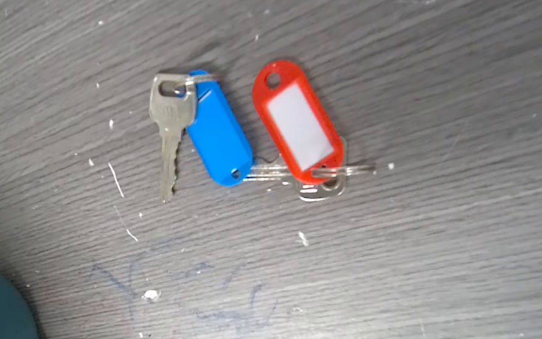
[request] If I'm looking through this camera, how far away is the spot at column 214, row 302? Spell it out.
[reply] Nineteen centimetres.
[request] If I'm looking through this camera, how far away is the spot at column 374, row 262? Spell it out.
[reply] Eighteen centimetres.
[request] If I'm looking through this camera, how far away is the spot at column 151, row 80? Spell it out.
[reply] Nineteen centimetres.
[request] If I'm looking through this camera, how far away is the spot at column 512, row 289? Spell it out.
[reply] Seventeen centimetres.
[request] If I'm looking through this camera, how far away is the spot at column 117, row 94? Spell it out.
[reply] Nineteen centimetres.
